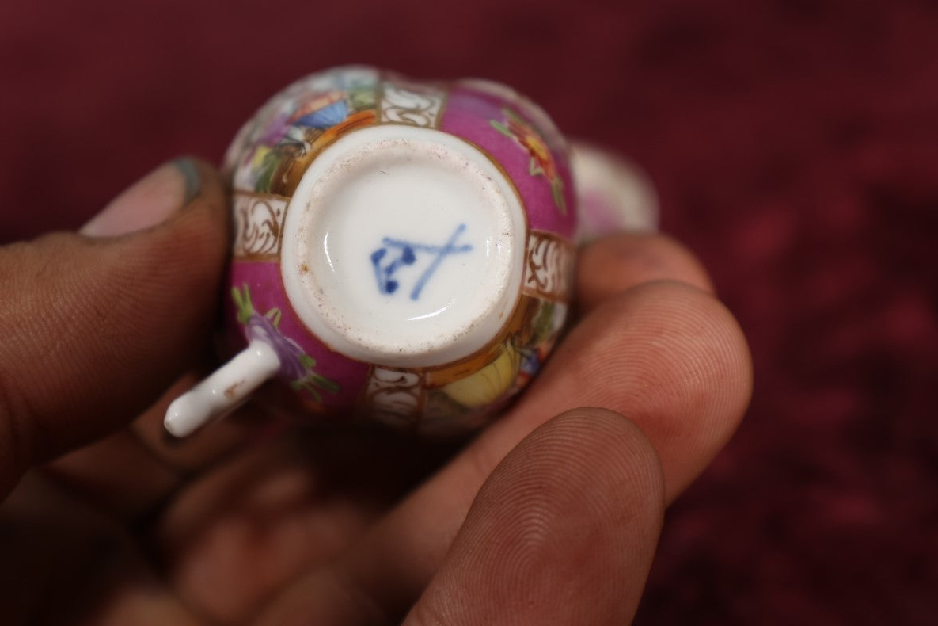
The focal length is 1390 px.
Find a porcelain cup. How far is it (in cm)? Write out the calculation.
Pixel: (394, 251)
Edges: (175, 432), (541, 112)
Apparent size = √((541 - 175)² + (432 - 112)²) = 486 px
True size ≈ 5.2 cm
Distance from the camera = focal length · true size / apparent size = 1390 · 5.2 / 486 = 14.9 cm
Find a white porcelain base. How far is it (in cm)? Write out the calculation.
Pixel: (403, 246)
Edges: (295, 192), (514, 302)
Apparent size = √((514 - 295)² + (302 - 192)²) = 245 px
True size ≈ 2.6 cm
Distance from the camera = focal length · true size / apparent size = 1390 · 2.6 / 245 = 14.8 cm
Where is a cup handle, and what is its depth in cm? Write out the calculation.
Pixel: (222, 390)
Edges: (167, 430), (274, 353)
Apparent size = √((274 - 167)² + (430 - 353)²) = 132 px
True size ≈ 1.4 cm
Distance from the camera = focal length · true size / apparent size = 1390 · 1.4 / 132 = 14.7 cm
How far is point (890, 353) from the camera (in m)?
0.215
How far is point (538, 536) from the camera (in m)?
0.134
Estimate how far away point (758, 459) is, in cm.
20.7
